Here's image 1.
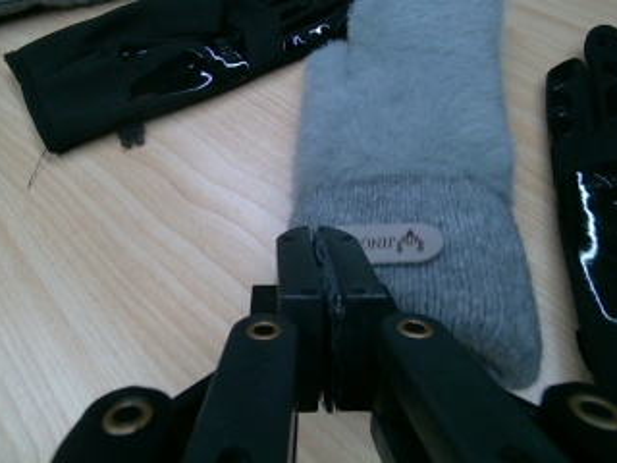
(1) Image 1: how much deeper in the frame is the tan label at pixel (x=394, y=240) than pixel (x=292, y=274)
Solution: about 4.4 centimetres
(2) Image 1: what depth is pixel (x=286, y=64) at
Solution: about 23.3 centimetres
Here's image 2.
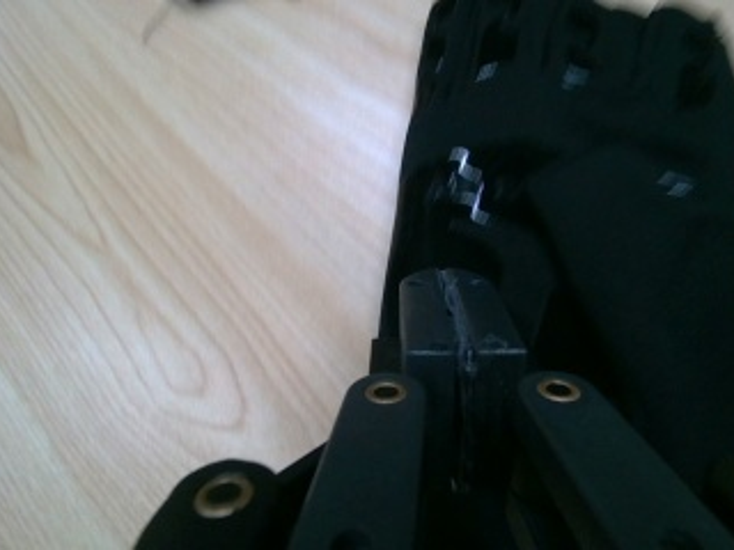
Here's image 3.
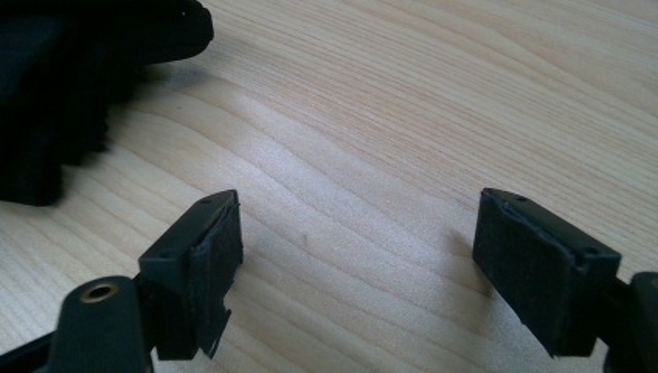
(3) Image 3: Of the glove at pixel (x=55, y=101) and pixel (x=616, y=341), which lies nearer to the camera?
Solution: pixel (x=616, y=341)
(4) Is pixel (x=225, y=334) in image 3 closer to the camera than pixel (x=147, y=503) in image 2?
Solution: yes
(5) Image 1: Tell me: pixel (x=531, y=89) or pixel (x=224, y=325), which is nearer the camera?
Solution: pixel (x=224, y=325)
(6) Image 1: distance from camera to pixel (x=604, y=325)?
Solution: about 14.7 centimetres
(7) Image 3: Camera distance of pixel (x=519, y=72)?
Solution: about 14.6 centimetres
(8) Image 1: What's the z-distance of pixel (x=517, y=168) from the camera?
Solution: about 19.8 centimetres
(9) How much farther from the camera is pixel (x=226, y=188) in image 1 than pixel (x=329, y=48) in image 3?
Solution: 4.0 centimetres
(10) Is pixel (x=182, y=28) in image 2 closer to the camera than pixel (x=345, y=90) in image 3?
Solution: no
